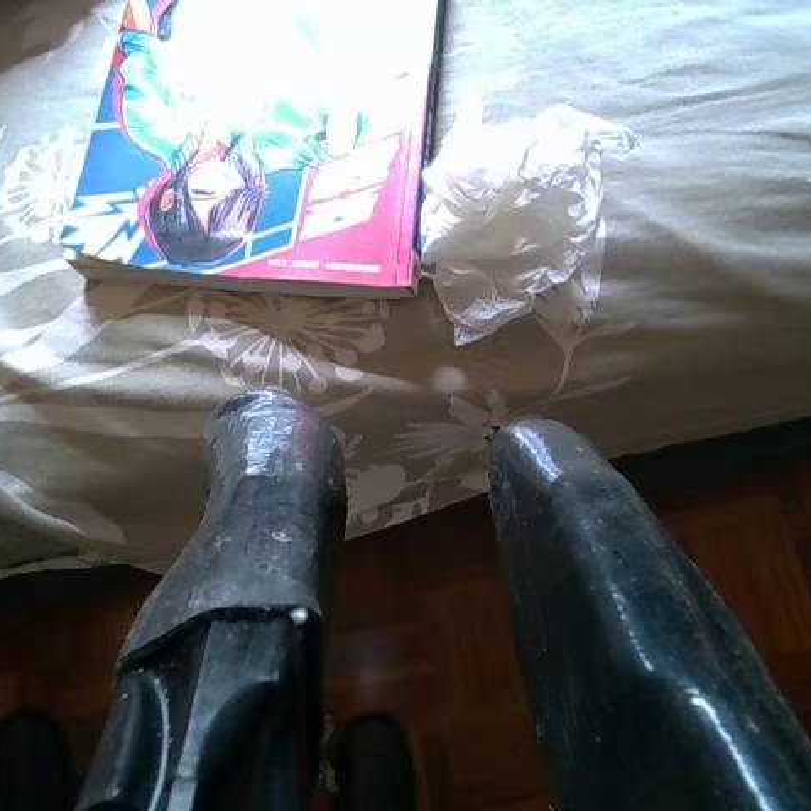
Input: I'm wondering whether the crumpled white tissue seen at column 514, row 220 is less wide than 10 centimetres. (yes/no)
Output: yes
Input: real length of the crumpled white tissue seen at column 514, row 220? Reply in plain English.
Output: Approximately 11.4 centimetres.
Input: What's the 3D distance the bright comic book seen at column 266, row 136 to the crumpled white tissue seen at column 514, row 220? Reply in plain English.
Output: Roughly 11.5 centimetres in a straight line.
